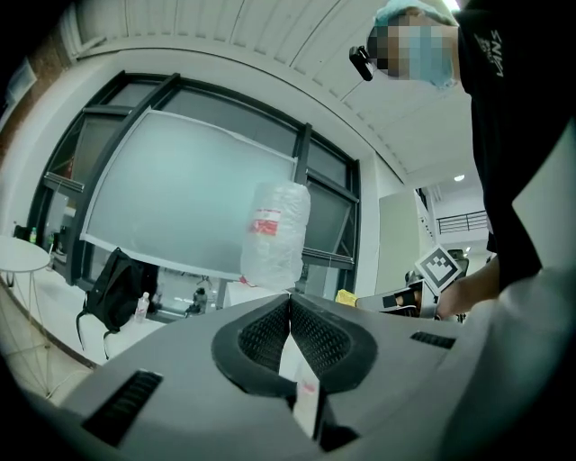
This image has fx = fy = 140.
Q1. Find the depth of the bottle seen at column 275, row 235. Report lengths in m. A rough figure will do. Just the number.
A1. 0.5

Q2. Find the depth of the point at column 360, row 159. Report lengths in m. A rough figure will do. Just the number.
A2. 2.0

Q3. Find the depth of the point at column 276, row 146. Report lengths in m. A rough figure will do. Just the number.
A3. 1.5

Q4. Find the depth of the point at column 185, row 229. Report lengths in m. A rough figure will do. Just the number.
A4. 0.9

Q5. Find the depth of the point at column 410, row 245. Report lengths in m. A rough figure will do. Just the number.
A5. 1.1

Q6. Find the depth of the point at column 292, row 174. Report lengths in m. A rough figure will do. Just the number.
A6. 1.4

